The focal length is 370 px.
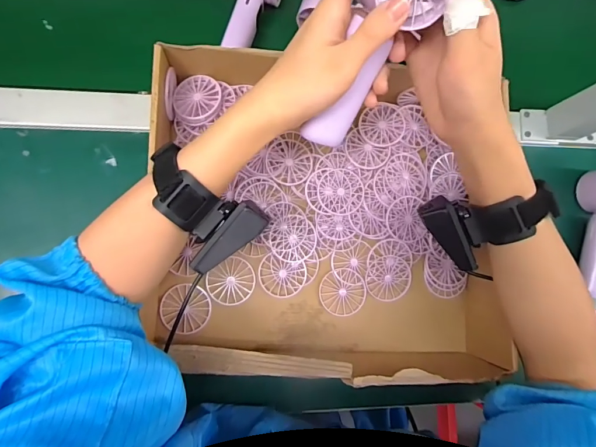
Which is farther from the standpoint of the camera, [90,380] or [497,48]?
[497,48]

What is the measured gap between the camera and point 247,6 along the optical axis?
15.53 inches

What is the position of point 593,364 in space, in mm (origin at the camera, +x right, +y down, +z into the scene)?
(238, 114, 298)

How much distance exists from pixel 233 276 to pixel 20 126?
27.0 cm

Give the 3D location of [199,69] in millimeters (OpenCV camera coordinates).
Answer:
(-99, -155, 374)

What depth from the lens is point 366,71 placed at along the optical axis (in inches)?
11.21

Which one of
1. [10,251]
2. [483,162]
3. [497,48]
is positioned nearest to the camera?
[497,48]

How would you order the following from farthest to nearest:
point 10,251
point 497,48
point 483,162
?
point 10,251
point 483,162
point 497,48

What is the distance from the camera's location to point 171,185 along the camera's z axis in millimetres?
263

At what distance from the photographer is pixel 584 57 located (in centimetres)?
63.5

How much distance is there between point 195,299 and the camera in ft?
1.253

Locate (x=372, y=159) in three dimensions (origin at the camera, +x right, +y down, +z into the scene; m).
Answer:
(0.083, -0.072, 0.413)

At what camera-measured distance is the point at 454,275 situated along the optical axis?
0.416 m

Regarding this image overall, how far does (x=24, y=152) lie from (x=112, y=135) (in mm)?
87

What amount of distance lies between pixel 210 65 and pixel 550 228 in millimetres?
341

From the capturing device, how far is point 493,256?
32.8 cm

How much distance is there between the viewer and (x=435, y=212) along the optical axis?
1.072 feet

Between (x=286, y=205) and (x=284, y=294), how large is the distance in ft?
0.313

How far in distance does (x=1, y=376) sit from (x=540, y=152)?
1.831ft

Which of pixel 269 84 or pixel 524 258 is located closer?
pixel 269 84

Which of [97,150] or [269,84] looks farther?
[97,150]

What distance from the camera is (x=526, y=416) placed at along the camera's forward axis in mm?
273

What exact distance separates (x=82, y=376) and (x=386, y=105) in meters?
0.377
